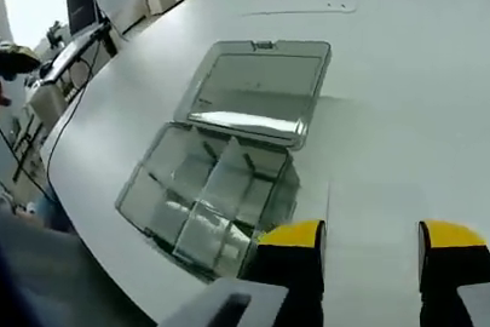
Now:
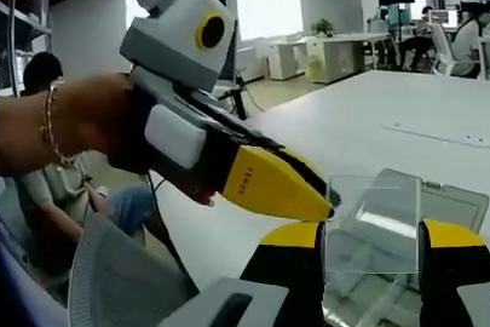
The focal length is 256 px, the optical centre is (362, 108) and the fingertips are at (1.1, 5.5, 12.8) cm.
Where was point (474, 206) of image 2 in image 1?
[315, 58]
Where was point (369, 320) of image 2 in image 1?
[216, 225]
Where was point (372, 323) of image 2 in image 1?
[221, 229]
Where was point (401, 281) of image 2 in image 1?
[249, 169]
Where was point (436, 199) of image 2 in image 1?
[268, 59]
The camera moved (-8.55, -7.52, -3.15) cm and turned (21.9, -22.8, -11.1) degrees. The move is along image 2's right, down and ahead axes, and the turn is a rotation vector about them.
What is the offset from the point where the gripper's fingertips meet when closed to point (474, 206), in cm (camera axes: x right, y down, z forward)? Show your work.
Same point in image 1: (315, 58)
Lens distortion: too large to triangulate
Depth by eye ≈ 28.3 cm
Right of the camera ≈ 14.1 cm
Down from the camera ≈ 12.3 cm
From the fingertips = (right, down, depth) − fingertips = (14.1, 12.3, 28.3) − (1.1, 5.5, 12.8) = (13.0, 6.8, 15.5) cm
Between the fingers? no
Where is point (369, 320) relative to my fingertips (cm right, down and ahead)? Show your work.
Same point in image 1: (216, 225)
Lens distortion: too large to triangulate
Depth by eye ≈ 19.2 cm
Right of the camera ≈ 0.7 cm
Down from the camera ≈ 21.4 cm
From the fingertips = (right, down, depth) − fingertips = (0.7, 21.4, 19.2) − (1.1, 5.5, 12.8) = (-0.4, 15.9, 6.4) cm
Between the fingers? no
